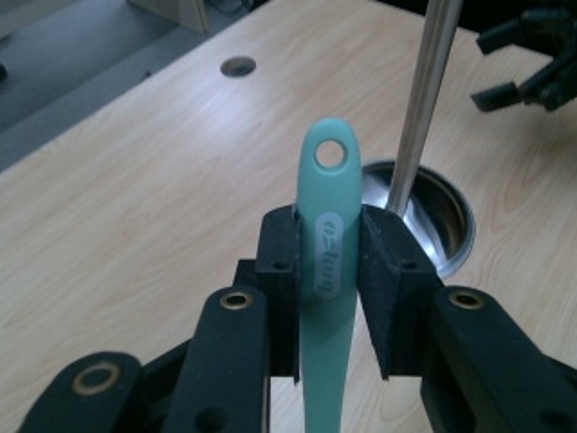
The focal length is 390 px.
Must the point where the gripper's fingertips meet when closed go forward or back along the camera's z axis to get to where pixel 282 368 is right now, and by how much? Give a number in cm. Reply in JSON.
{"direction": "back", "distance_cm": 3.3}

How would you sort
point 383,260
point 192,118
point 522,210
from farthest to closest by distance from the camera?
point 192,118 → point 522,210 → point 383,260

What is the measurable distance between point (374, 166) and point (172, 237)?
0.216 metres

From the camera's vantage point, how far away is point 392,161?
16.07 inches

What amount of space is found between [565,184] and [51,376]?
1.610 ft

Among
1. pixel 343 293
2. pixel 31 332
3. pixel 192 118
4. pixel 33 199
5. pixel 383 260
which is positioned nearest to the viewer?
pixel 383 260

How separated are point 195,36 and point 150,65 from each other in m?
0.259

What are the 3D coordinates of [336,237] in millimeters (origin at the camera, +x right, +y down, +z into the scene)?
(13, 6, 105)

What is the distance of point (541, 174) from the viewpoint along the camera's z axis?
0.389 m

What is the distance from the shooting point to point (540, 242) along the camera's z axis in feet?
1.134

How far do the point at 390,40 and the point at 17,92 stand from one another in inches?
64.14

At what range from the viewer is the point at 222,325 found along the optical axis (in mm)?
65

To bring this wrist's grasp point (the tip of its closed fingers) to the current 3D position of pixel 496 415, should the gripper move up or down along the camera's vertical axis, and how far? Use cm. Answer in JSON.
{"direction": "down", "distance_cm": 1.8}

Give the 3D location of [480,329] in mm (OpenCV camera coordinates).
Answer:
(31, 18, 63)

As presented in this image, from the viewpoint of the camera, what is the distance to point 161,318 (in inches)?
12.98

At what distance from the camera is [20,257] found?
375 millimetres

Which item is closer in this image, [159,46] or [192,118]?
[192,118]

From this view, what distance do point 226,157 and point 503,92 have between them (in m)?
0.280

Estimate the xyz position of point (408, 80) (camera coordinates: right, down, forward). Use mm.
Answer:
(150, -171, 487)

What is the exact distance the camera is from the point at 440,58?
0.238 m

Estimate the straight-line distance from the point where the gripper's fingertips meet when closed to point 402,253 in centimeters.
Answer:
3.3

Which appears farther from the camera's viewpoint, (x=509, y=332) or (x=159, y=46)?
(x=159, y=46)

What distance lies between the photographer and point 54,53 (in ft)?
5.637

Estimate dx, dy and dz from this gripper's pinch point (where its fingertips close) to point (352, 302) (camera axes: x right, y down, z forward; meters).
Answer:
(0.010, 0.020, 0.008)

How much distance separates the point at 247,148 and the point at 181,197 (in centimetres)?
9.3

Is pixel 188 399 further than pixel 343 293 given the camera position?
No

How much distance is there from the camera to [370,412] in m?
0.277
